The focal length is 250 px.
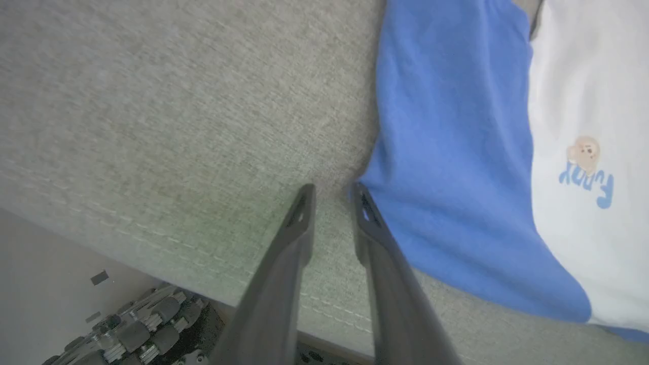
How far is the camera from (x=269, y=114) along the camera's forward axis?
119mm

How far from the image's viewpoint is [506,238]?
14.1cm

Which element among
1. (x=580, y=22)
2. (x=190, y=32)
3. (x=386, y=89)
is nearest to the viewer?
(x=190, y=32)

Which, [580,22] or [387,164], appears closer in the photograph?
[387,164]

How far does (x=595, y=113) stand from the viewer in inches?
6.82

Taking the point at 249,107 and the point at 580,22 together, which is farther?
the point at 580,22

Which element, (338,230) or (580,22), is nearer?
(338,230)

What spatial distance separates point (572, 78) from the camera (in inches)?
6.55

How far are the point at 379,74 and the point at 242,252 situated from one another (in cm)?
11.3

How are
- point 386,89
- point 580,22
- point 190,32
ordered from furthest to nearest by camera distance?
point 580,22
point 386,89
point 190,32

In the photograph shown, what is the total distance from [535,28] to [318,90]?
159 mm

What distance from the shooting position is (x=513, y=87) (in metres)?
0.14

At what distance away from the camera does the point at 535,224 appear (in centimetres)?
15.2

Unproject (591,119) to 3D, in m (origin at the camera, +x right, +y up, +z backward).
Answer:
(0.197, 0.039, -0.172)

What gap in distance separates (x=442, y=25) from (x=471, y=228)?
0.359 ft

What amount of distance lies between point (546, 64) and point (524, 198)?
0.09 metres

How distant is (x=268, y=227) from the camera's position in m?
0.13

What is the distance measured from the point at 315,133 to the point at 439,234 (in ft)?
0.28

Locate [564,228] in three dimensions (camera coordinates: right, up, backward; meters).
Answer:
(0.165, -0.038, -0.162)

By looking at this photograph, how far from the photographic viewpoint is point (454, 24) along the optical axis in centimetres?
12.7

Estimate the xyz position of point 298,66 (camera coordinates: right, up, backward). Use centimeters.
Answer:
(-1.1, 5.0, -11.6)

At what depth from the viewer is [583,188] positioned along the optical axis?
0.552 ft
